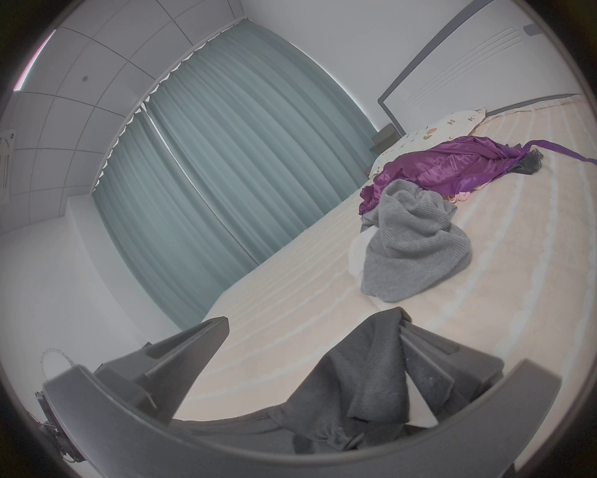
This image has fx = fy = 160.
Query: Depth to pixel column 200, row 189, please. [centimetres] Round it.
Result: It's 136 cm away.
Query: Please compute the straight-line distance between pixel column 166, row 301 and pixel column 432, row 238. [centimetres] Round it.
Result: 254 cm or so.
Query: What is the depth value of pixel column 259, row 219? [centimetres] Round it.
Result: Maybe 144 cm.
